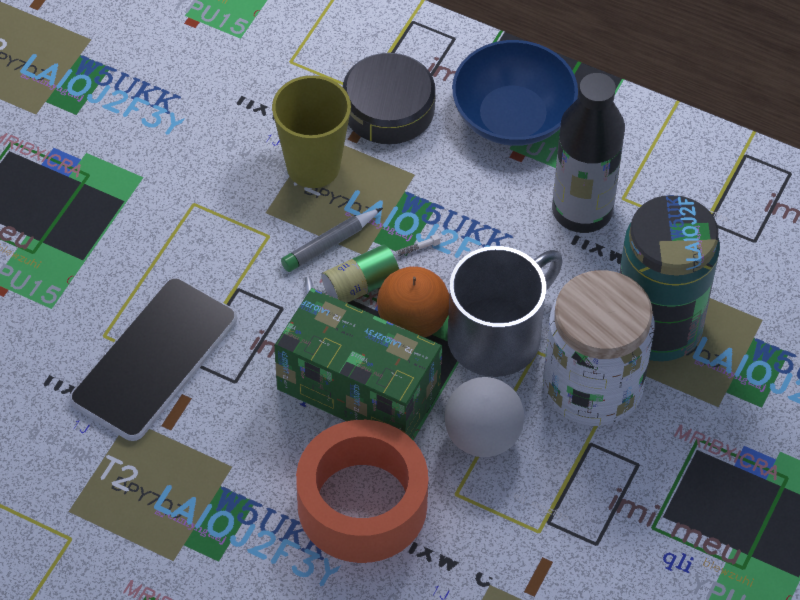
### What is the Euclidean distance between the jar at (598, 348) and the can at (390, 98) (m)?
0.37

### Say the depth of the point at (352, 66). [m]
2.27

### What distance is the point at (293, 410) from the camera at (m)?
2.11

